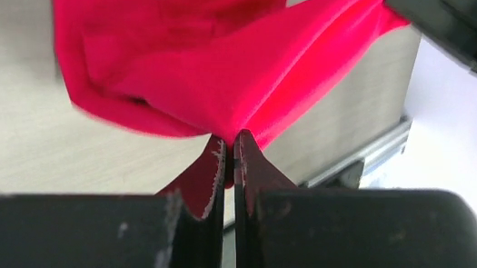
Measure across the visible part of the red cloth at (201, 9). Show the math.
True size ≈ 23.3 cm
Endpoints: (54, 9), (387, 9)
Size in the image = 387 - 54 = 333 px
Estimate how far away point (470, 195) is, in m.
0.729
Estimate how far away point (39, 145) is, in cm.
24.4
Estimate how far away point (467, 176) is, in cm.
72.3
